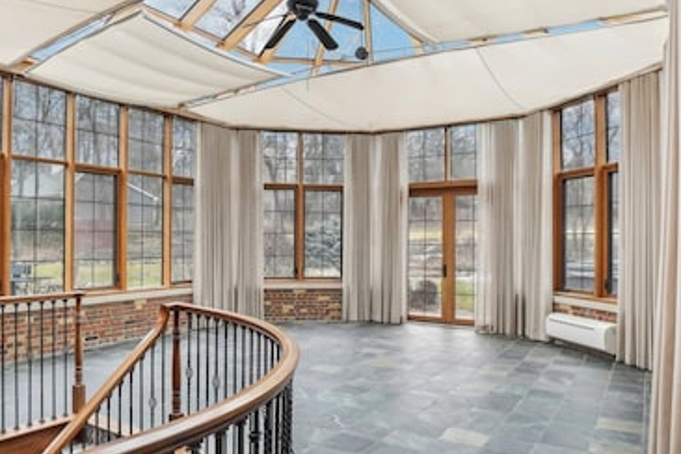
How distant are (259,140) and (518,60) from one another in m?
3.96

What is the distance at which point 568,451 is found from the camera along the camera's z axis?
364 cm

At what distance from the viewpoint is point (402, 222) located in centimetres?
842

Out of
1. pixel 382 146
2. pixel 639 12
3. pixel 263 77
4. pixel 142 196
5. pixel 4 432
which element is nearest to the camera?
pixel 4 432

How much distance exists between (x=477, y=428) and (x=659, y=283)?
1877mm

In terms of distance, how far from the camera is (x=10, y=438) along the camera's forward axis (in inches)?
134

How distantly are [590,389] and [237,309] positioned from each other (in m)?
4.53

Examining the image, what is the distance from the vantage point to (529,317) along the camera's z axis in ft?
24.7

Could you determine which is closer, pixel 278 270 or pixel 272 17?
pixel 272 17

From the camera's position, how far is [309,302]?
852cm

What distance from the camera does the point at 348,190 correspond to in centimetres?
855

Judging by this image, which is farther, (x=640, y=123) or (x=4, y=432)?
(x=640, y=123)

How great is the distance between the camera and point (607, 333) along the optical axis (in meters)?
6.26

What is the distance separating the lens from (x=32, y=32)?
404 centimetres

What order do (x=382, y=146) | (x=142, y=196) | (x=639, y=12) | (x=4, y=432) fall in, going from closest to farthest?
(x=4, y=432) → (x=639, y=12) → (x=142, y=196) → (x=382, y=146)

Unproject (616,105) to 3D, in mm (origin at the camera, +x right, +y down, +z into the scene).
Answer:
(3018, -1355, 6737)

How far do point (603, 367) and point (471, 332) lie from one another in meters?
2.04

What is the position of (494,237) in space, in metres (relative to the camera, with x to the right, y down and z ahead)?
(2.03, 0.15, 7.90)

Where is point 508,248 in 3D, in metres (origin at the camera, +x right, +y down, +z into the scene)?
(2.20, 0.30, 7.80)

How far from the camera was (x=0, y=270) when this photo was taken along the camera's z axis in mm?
5255

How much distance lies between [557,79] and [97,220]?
5.37 meters

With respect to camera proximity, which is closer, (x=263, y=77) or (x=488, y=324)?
(x=263, y=77)

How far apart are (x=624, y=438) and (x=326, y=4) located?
5341mm
